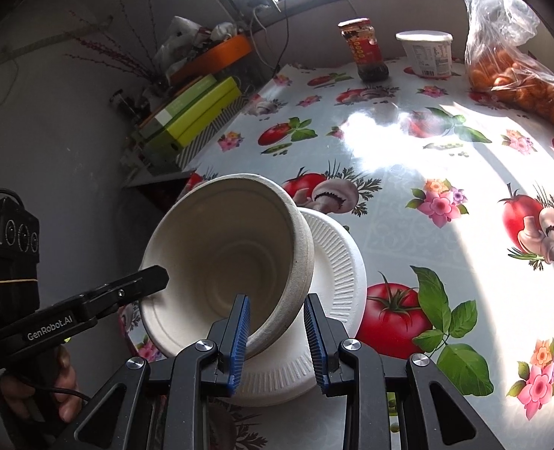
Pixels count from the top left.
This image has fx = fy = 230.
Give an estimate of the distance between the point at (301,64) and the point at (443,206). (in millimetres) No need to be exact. 652
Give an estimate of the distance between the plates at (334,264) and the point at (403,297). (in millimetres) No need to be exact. 59
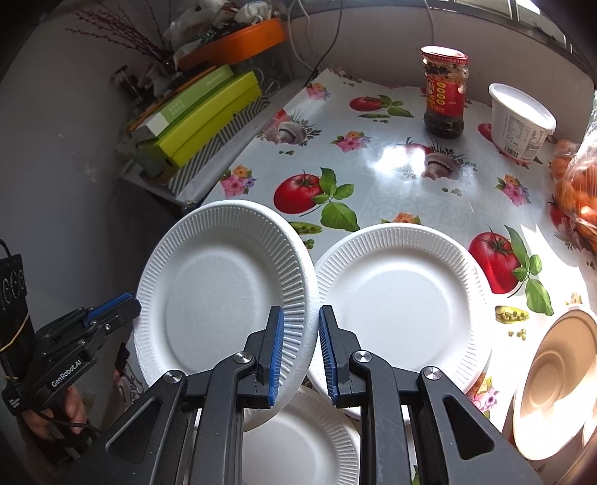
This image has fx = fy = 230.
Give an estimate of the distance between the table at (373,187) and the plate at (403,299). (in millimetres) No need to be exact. 139
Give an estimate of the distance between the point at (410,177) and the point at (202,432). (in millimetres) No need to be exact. 295
